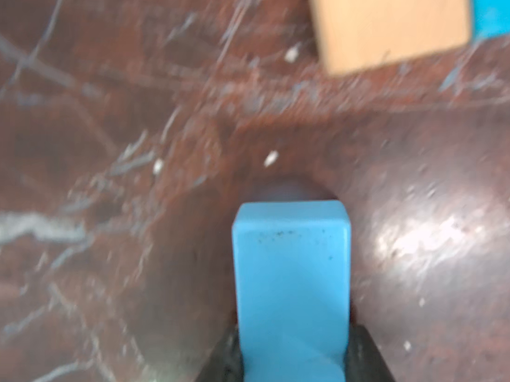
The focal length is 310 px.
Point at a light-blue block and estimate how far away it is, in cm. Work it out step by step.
Location: (289, 238)
Endpoints: (239, 323), (348, 323)
Span in pixels = 348 - 239 = 109 px
True span ≈ 2.8 cm
Depth = focal length · true span / span in pixels = 310 · 2.8 / 109 = 8.0 cm
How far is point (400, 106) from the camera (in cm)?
8.2
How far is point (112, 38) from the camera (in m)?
0.08
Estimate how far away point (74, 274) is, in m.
0.09
